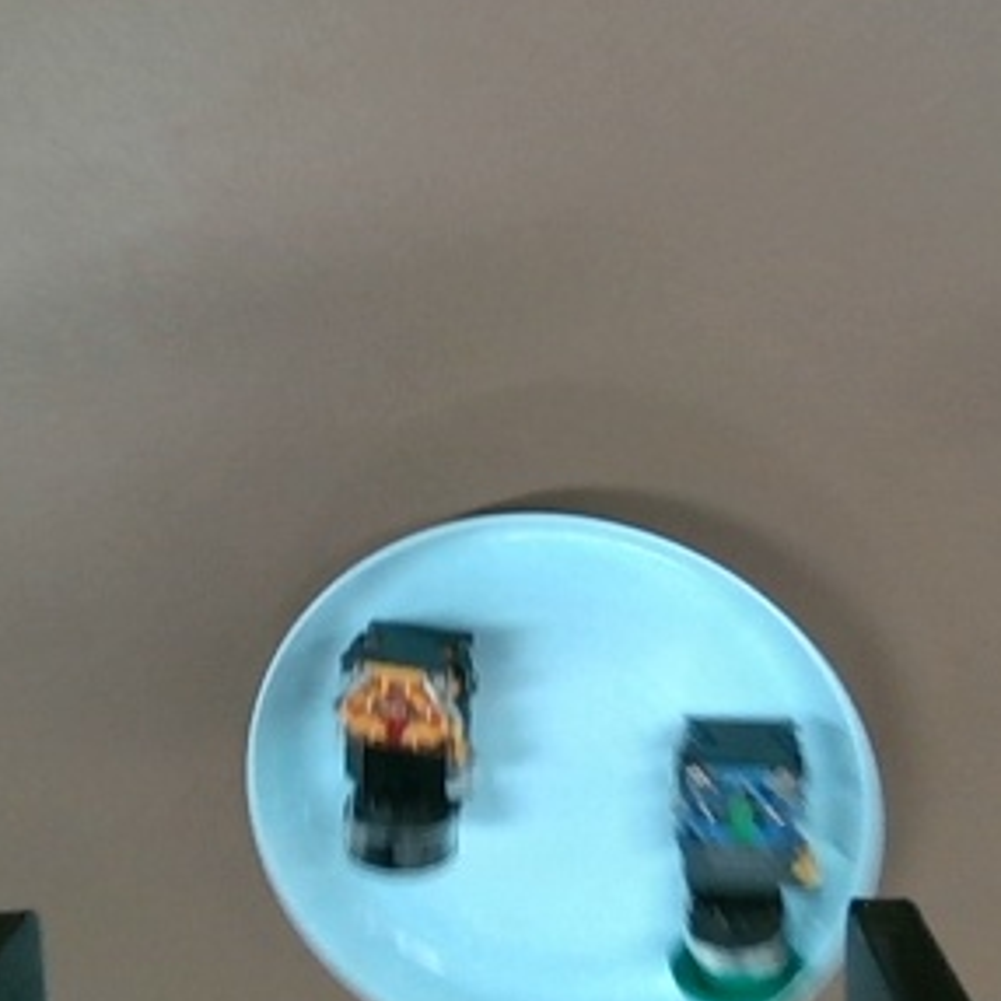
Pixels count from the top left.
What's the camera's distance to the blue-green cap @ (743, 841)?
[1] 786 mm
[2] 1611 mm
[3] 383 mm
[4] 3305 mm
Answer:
3
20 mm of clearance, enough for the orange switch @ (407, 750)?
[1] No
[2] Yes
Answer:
1
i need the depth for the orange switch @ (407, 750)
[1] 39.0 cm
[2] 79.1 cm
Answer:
1
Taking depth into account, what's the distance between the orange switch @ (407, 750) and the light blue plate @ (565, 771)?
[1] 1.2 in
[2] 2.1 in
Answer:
2
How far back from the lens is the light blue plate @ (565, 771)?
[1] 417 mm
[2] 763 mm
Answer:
1
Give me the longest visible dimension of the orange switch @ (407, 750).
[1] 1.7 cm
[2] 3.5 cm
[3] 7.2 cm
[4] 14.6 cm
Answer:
3
